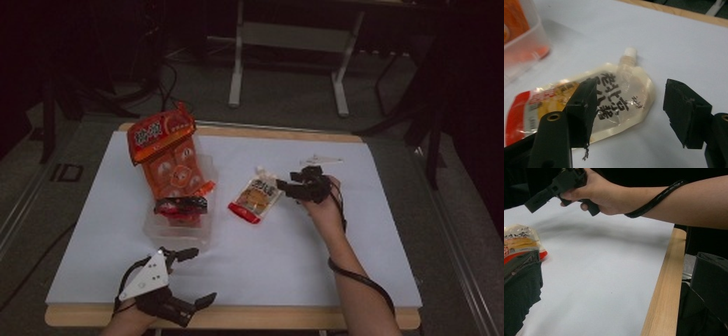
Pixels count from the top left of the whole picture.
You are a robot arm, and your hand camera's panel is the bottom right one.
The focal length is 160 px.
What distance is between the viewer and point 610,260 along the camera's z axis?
30.6 centimetres

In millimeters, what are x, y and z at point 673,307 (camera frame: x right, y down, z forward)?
(87, 85, 251)

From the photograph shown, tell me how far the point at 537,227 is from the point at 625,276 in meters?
0.28

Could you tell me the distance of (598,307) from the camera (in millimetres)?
211

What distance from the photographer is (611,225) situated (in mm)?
453

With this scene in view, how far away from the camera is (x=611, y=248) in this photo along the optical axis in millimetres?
344

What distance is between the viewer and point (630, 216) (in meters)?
0.33

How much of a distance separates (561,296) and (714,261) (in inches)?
7.60

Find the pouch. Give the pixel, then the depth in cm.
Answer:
(513, 243), 28.6 cm

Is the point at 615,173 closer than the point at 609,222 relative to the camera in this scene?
No

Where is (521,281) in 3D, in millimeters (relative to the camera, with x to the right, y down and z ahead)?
(-43, 13, 68)

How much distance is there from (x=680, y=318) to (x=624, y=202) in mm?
226

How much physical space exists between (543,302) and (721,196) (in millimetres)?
322

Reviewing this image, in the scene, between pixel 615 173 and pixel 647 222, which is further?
pixel 615 173

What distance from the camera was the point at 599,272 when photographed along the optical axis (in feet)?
0.89

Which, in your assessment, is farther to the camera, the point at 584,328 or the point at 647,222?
the point at 647,222

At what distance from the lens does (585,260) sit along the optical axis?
29.8 centimetres

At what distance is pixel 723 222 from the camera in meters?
0.30
